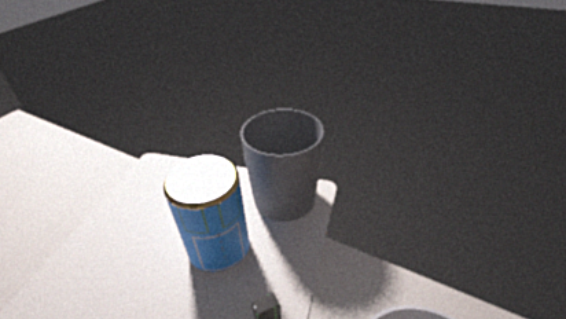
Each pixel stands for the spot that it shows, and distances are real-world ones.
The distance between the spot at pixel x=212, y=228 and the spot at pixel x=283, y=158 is 100 mm.
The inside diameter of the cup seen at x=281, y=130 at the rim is 90 mm.
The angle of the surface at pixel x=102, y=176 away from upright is 90°.
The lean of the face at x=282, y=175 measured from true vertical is 1°.
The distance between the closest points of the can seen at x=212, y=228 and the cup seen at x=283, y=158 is 27 mm.
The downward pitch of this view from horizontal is 39°.
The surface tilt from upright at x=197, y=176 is 90°.
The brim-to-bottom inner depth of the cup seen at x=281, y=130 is 104 mm.
